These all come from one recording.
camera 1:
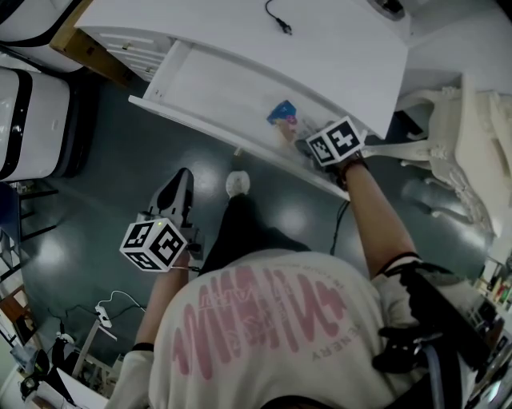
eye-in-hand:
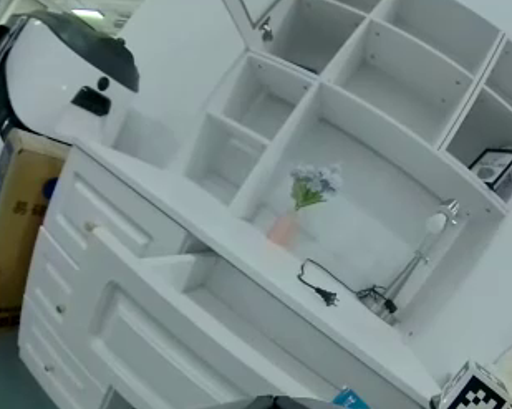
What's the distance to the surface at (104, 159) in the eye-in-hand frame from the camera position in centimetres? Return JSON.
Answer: {"estimate_cm": 48.2}
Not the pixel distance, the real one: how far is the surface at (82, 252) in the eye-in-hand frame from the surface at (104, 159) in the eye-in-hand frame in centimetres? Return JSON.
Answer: {"estimate_cm": 20.3}
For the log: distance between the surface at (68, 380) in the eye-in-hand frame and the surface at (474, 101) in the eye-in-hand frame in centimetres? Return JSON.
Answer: {"estimate_cm": 150.4}
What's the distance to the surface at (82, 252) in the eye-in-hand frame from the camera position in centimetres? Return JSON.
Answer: {"estimate_cm": 48.3}
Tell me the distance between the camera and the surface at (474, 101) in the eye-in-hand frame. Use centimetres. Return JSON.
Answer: {"estimate_cm": 69.7}
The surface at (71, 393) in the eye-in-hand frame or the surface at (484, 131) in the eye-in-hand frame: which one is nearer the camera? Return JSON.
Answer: {"estimate": "surface at (71, 393) in the eye-in-hand frame"}
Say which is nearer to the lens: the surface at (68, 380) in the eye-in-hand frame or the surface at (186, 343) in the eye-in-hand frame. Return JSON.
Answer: {"estimate": "surface at (186, 343) in the eye-in-hand frame"}
